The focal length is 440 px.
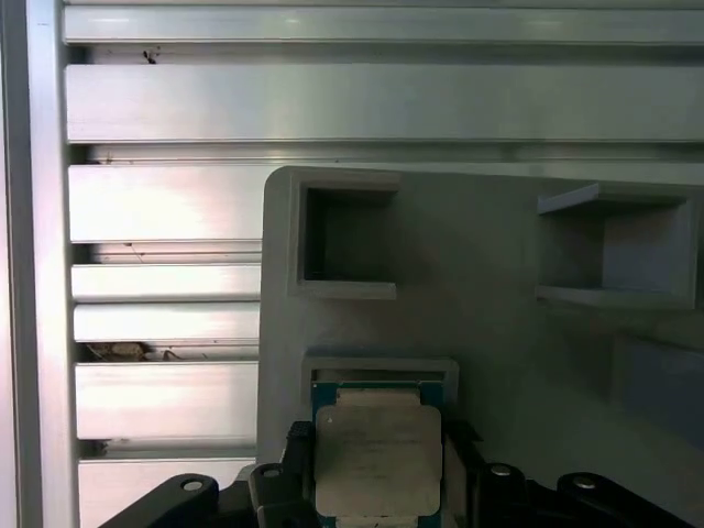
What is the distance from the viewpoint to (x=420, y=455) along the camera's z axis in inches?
5.83

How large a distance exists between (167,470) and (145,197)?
11.1 centimetres

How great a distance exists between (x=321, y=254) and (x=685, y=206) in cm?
12.0

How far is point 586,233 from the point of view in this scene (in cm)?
17.1

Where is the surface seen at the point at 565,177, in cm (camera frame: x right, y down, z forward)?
(8.9, -3.8, 17.8)

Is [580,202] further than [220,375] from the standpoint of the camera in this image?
No

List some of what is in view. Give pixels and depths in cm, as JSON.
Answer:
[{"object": "cpu", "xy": [376, 455], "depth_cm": 14.7}]

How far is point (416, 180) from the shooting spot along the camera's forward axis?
171 mm

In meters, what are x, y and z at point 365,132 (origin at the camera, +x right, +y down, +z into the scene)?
(0.006, -0.055, 0.175)

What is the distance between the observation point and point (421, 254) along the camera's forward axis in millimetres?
171

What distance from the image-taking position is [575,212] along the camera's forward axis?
0.16m

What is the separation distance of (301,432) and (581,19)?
0.636 ft

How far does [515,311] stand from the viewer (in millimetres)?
172

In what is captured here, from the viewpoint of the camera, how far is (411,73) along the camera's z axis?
175 millimetres

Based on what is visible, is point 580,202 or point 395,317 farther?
point 395,317

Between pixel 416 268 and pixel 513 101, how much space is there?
0.08 m

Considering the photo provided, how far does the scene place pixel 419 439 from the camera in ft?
0.49
